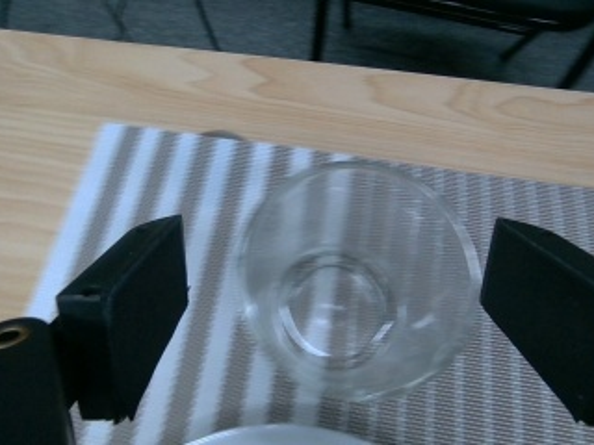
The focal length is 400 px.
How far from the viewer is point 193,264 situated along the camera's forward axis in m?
0.21

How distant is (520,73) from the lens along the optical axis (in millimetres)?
1038

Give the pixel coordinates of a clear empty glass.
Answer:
[357, 279]

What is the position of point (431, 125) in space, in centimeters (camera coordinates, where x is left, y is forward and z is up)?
(-7.9, 23.8, 5.8)

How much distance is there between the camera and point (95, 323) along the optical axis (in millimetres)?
64

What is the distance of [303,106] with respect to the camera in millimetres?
244

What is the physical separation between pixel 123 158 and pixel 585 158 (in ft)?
0.87

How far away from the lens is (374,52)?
41.72 inches

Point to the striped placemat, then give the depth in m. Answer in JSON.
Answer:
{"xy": [180, 186], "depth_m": 0.224}

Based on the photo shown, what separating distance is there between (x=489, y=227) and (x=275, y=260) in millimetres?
125

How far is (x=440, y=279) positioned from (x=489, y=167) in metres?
0.12

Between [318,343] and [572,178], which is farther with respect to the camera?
[572,178]

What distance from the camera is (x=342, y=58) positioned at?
1.05m

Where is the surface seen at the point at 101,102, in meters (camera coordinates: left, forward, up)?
(0.121, 0.246, 0.074)

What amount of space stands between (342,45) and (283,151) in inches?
37.27

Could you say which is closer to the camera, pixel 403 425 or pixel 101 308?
pixel 101 308

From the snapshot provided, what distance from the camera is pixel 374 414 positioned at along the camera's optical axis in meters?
0.18

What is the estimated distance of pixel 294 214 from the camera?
0.14m

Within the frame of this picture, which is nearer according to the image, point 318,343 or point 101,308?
point 101,308
